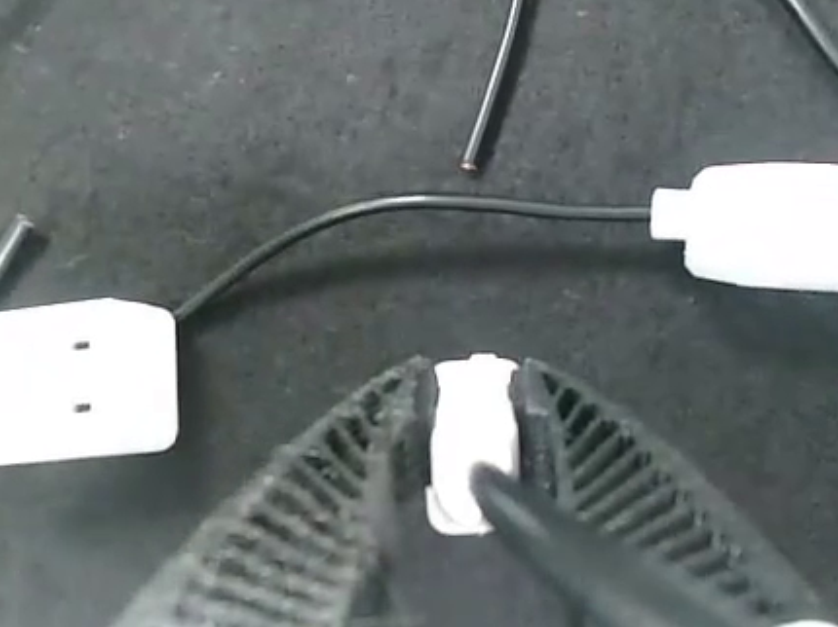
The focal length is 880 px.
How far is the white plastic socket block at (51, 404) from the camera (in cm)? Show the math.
Physical span: about 2.9 cm
Endpoints: (43, 306), (56, 459)
Span in pixels = sqrt((56 - 43)^2 + (459 - 306)^2) = 154 px
Depth = focal length * physical span / span in pixels = 880 * 2.9 / 154 = 16.6 cm
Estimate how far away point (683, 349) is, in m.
0.18
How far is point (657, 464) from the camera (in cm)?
10.6
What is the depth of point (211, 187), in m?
0.20
